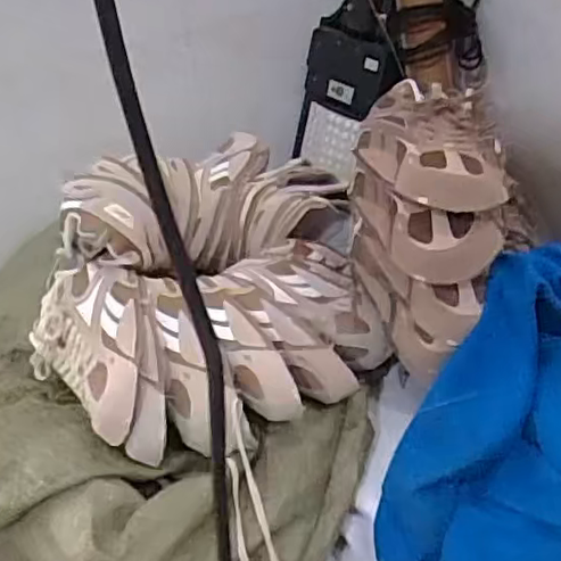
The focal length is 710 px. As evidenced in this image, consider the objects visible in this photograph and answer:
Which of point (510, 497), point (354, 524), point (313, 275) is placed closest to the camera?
point (510, 497)

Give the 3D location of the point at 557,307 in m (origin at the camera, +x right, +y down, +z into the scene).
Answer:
(0.286, 0.028, 0.736)

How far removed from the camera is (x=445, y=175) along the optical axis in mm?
680

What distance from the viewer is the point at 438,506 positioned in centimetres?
72.3

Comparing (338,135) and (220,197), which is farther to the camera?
(338,135)

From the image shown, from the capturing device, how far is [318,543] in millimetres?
760

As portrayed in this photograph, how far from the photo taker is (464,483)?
0.722 metres

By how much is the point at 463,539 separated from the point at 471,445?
0.091m

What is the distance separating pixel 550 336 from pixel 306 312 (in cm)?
27.8

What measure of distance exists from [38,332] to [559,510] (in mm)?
569

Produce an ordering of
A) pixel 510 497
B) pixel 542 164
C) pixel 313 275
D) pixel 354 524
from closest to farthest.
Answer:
pixel 510 497
pixel 354 524
pixel 313 275
pixel 542 164

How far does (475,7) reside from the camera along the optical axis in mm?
1177

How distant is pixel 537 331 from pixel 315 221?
42.3cm

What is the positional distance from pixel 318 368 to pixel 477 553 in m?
0.249

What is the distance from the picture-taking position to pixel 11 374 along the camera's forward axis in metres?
0.926

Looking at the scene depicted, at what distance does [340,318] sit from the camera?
88.5cm

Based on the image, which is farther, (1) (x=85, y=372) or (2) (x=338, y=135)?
(2) (x=338, y=135)

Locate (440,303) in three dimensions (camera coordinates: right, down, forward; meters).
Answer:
(0.170, 0.024, 0.754)

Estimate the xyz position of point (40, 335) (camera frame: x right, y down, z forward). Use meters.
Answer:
(-0.269, 0.061, 0.792)

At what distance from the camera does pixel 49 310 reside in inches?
31.73

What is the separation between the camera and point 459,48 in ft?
3.812

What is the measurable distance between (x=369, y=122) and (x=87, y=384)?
42.5 cm

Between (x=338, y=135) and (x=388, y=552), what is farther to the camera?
(x=338, y=135)
